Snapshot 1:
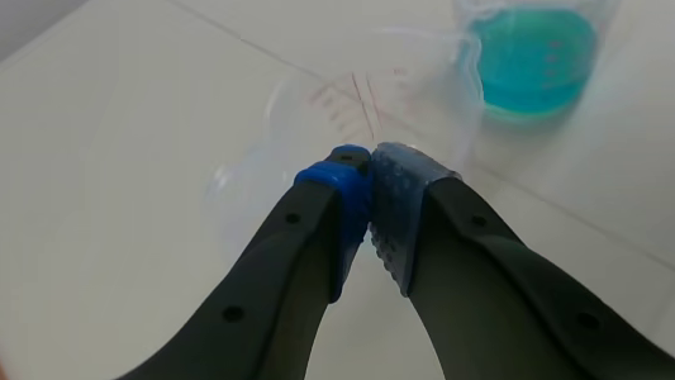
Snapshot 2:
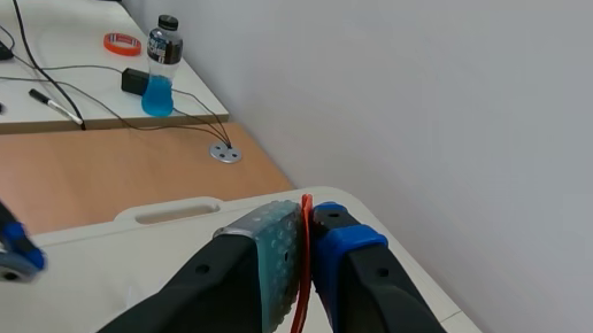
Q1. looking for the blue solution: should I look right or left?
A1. left

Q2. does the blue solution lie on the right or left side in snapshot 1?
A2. right

